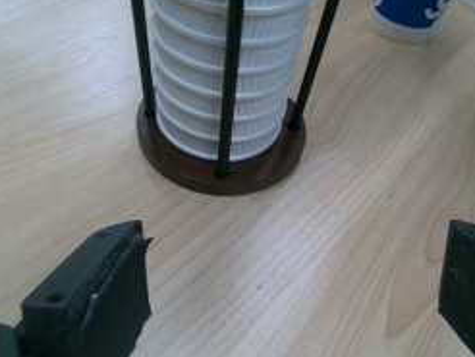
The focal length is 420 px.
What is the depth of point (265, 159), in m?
0.253
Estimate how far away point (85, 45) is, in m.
0.310
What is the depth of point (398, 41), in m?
0.375
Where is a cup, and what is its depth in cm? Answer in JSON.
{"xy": [416, 18], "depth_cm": 35.9}
